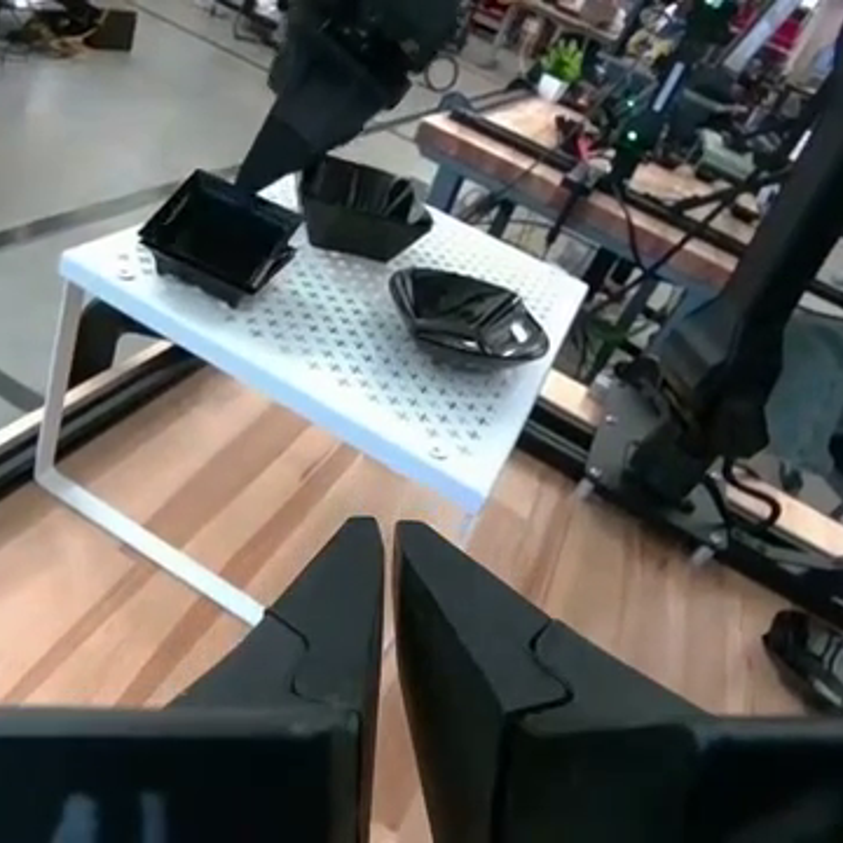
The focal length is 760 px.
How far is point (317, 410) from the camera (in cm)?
33.7
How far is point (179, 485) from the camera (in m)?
0.49
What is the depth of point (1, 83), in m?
3.18
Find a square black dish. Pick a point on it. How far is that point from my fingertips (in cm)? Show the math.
Where the fingertips would meet: pixel (400, 561), depth ≈ 11.0 cm
Square black dish: pixel (218, 232), depth ≈ 39.1 cm
Forward = object depth - fingertip depth = 39.1 - 11.0 = 28.1 cm
Right of the fingertips ≈ -6.7 cm
Down from the fingertips ≈ -12.0 cm
Total distance = √(forward² + right² + down²) = √(28.1² + (-6.7)² + (-12.0)²) = 31.3 cm
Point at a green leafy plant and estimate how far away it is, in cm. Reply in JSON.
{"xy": [563, 59], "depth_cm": 211.9}
